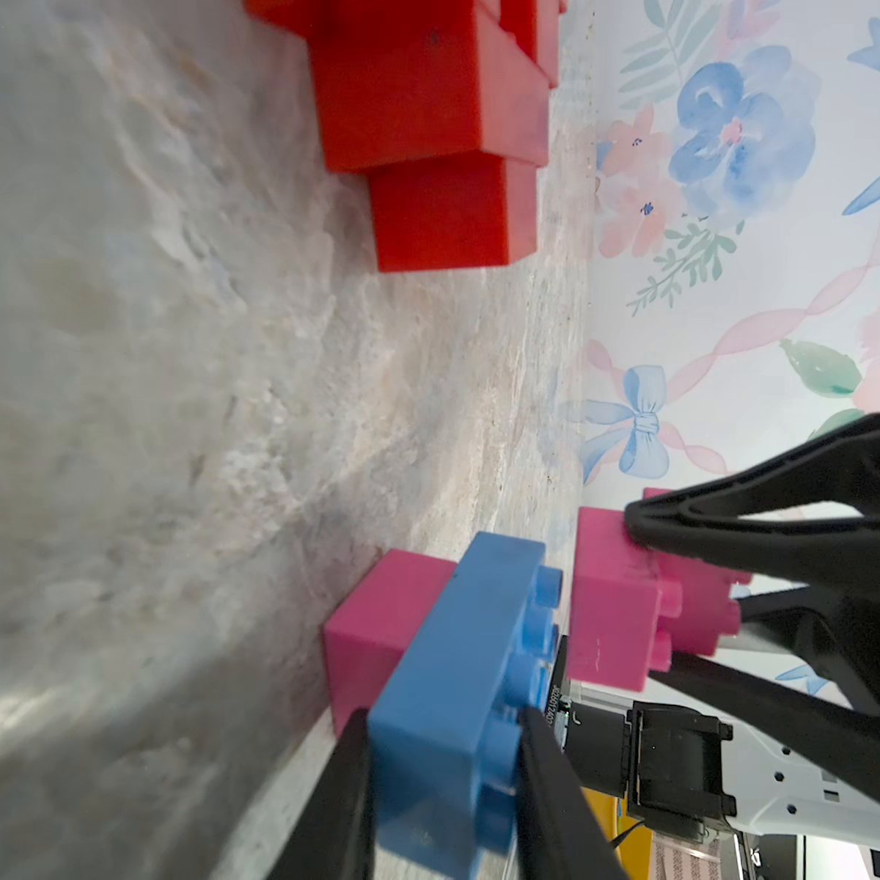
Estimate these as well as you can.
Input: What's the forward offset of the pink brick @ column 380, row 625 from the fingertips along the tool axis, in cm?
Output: 1.3 centimeters.
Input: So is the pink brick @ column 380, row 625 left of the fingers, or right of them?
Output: Left.
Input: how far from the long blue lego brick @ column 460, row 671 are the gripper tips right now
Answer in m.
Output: 0.016 meters.
